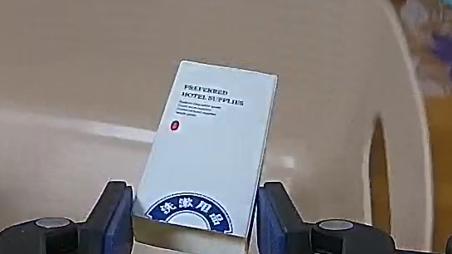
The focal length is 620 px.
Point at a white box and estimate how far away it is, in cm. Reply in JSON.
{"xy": [197, 187], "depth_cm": 14.3}
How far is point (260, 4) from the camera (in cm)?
30.0
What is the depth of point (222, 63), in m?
0.320
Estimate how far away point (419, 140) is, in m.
0.193
